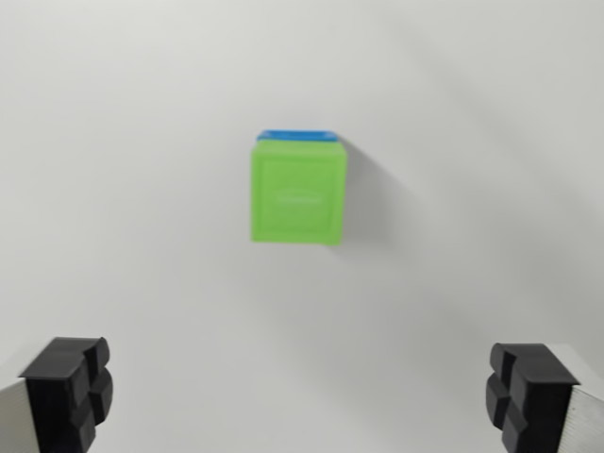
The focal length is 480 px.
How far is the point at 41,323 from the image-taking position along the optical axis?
1.324 feet

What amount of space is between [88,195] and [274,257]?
153 mm

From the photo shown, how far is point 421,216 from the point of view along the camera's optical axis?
15.10 inches

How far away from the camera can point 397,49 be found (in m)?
0.35

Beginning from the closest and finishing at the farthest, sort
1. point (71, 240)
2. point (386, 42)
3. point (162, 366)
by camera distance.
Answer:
1. point (386, 42)
2. point (71, 240)
3. point (162, 366)

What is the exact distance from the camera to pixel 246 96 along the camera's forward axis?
357mm

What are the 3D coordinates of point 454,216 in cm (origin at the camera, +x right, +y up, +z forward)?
(11.6, 0.9, 38.4)

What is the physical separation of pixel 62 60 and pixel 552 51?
355 millimetres

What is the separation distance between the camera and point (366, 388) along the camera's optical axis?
16.75 inches

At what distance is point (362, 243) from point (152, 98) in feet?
0.64

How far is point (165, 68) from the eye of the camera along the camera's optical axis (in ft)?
1.15

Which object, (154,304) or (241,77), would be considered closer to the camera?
(241,77)

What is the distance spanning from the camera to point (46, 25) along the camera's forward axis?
1.120ft

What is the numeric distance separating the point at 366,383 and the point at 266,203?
22.8cm

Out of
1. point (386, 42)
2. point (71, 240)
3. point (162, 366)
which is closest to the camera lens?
point (386, 42)

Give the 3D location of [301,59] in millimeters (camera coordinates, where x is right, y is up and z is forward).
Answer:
(-6, 123, 350)

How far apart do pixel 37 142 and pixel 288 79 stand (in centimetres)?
19.5

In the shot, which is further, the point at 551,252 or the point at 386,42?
the point at 551,252

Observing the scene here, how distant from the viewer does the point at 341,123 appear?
36.3cm

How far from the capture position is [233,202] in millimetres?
379

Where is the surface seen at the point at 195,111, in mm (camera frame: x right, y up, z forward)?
(-85, 87, 359)

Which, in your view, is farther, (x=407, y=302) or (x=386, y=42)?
(x=407, y=302)
